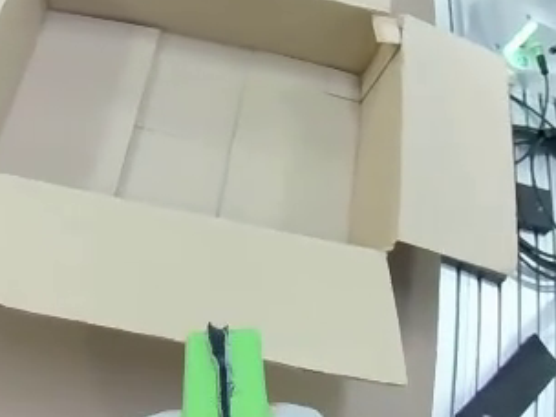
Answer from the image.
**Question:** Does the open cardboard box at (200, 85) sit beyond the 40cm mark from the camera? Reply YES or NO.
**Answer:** YES

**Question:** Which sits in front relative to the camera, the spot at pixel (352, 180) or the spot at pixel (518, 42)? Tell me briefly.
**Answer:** Going with the spot at pixel (352, 180).

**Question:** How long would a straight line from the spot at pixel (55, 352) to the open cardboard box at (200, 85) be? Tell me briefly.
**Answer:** Close to 29.9cm.

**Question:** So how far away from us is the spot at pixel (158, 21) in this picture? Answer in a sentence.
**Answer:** It's roughly 66.0cm from the lens.

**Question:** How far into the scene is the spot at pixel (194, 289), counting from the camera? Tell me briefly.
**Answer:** 45.4cm.

